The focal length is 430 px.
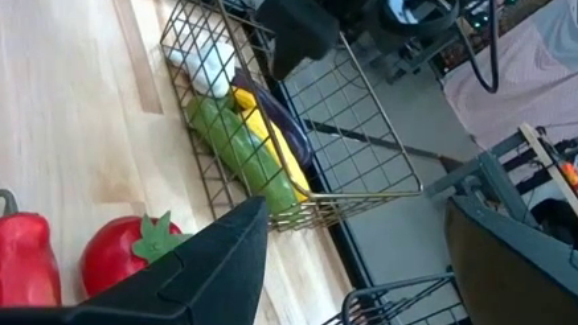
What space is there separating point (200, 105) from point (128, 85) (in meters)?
0.068

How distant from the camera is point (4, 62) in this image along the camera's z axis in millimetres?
346

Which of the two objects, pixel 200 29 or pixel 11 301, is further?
pixel 200 29

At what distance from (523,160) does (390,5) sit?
282.3 centimetres

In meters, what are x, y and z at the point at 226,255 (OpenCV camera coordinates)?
(-0.010, 0.016, 0.076)

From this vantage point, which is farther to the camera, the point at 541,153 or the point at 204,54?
the point at 541,153

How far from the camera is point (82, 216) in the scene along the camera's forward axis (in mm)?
324

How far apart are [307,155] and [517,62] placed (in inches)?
162.97

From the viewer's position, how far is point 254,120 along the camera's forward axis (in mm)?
467

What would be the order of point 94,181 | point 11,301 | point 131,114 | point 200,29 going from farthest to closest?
point 200,29
point 131,114
point 94,181
point 11,301

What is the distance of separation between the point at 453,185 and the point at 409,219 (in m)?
0.590

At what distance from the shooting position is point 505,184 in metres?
2.561

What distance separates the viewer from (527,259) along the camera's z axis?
7.2 centimetres

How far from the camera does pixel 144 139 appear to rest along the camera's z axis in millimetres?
401

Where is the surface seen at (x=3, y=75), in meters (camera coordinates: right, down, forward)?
(-0.214, -0.066, 0.339)

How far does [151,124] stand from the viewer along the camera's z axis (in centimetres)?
41.6

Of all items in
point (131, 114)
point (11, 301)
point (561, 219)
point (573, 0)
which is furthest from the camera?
point (573, 0)

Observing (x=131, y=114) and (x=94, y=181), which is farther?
(x=131, y=114)

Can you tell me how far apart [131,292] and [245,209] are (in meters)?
0.039

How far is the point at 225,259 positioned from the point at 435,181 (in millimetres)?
3002

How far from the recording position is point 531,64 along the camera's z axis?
384.0 cm

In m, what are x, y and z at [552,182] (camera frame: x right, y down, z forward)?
(1.719, 0.136, 2.677)

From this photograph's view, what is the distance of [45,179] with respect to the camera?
32.0cm
